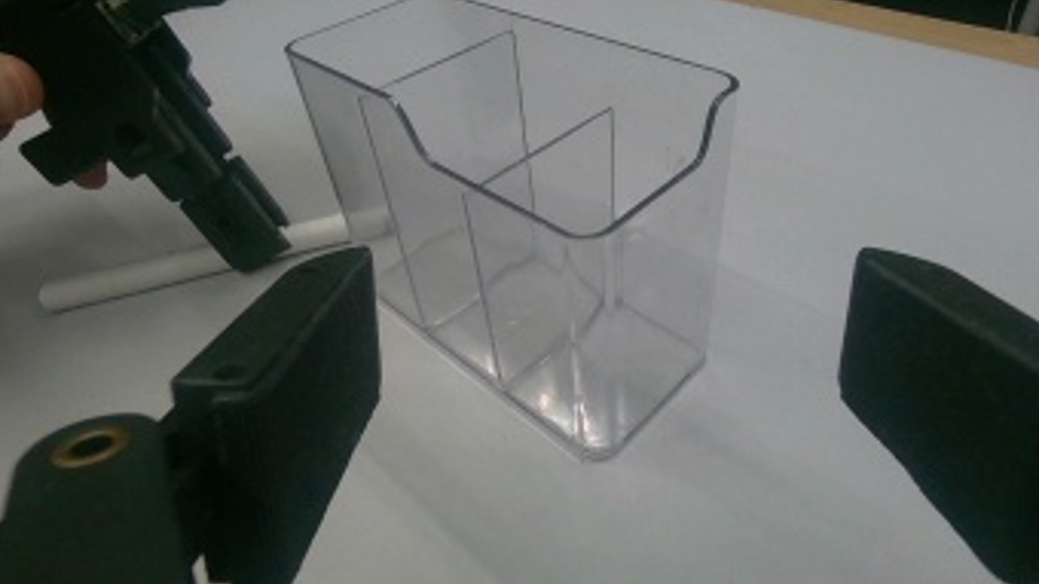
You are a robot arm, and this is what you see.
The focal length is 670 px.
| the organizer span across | 128 mm |
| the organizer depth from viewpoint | 161 mm |
